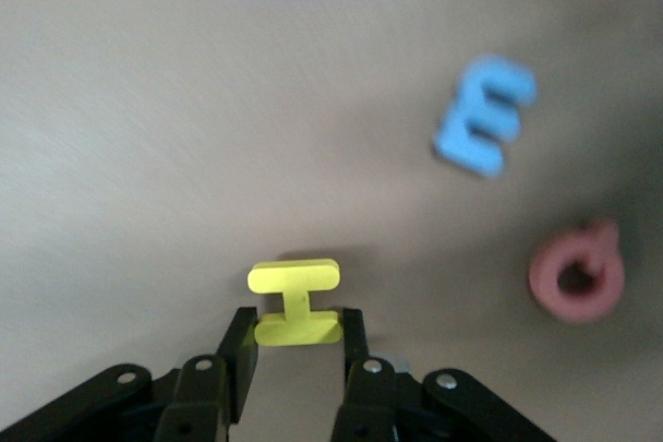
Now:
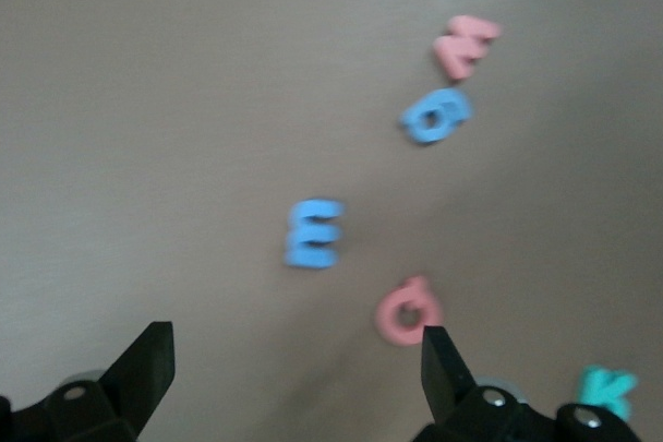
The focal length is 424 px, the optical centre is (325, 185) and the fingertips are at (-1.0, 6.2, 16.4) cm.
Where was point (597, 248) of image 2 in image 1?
out of view
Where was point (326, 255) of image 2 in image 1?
[491, 157]
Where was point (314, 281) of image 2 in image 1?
[467, 191]
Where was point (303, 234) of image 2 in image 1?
[471, 110]
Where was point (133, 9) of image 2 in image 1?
out of view
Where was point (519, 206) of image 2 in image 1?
out of view
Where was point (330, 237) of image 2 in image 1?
[504, 129]
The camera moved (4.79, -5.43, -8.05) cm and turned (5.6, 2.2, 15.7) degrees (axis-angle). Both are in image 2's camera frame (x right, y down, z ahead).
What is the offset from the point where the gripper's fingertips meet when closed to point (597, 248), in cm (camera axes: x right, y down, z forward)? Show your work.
Same point in image 1: out of view, so can't triangulate
Depth ≈ 24.8 cm
Right of the camera ≈ 16.1 cm
Down from the camera ≈ 3.7 cm
From the fingertips = (right, down, depth) - fingertips = (16.1, 3.7, 24.8) - (-1.0, 6.2, 16.4) = (17.1, -2.5, 8.4) cm
Between the fingers? no
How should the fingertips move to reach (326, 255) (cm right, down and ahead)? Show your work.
Same point in image 1: (491, 157)
Lens distortion: small
Corrected for the turn = (491, 157) rotated by (-5.6, -2.2, -15.7) degrees = (464, 157)
Shift in x = 464 - 326 = 138 px
Pixels from centre = 464 - 325 = 139 px
Depth = (focal length × move right - pixels from centre × move ahead) / shift = (424 × 4.79 - 139 × (-8.05)) / 138 = (2030.96 - (-1118.95)) / 138 = 3149.91 / 138 = 22.8 cm
Right of the camera = (x - centre x) × depth / focal length = (326 - 325) × 22.8 / 424 = 0.1 cm
Down from the camera = (y - centre y) × depth / focal length = (255 - 185) × 22.8 / 424 = 3.8 cm
From the fingertips = (right, down, depth) - fingertips = (0.1, 3.8, 22.8) - (-1.0, 6.2, 16.4) = (1.1, -2.4, 6.4) cm
Between the fingers? no
